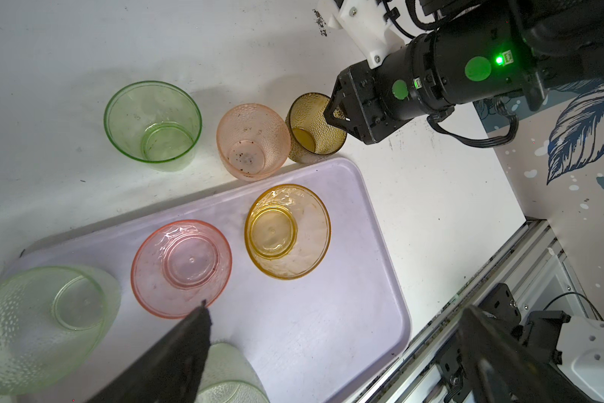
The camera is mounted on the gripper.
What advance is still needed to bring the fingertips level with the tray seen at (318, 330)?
14.3 centimetres.

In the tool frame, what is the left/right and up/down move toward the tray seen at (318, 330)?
Left: 1.7 centimetres, down: 22.3 centimetres.

